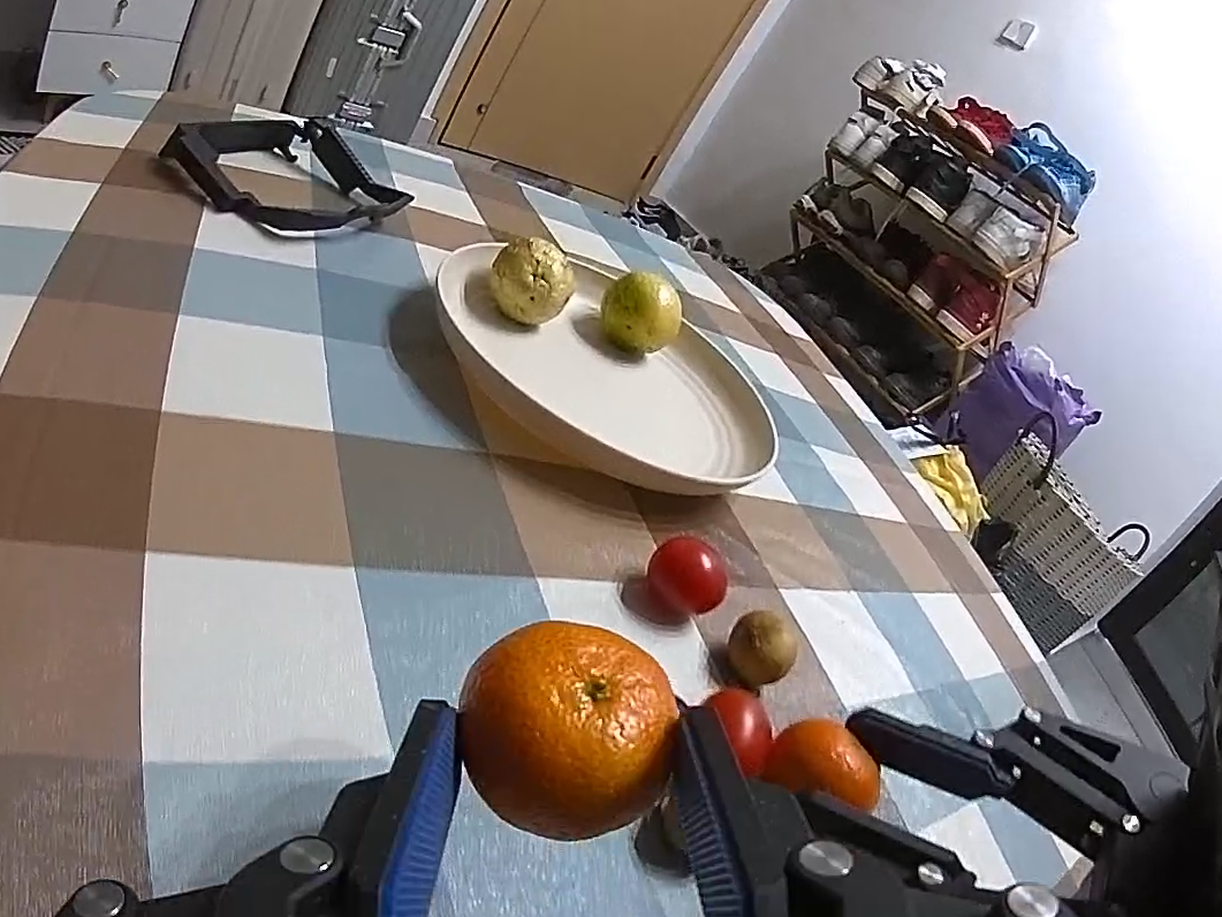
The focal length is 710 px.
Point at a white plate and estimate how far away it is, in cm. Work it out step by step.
Pixel: (672, 421)
Edge pixels: (446, 262), (755, 479)
Size in the image = sqrt((755 - 446)^2 + (479 - 262)^2) = 378 px
Physical size ≈ 20.0 cm
Depth = focal length * physical size / size in the image = 710 * 20.0 / 378 = 37.6 cm
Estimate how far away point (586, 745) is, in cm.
11.4
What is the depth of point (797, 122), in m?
2.125
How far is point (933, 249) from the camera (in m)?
1.575
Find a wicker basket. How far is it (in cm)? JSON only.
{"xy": [1061, 571], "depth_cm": 104.3}
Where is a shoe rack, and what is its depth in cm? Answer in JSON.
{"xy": [1017, 286], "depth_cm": 144.1}
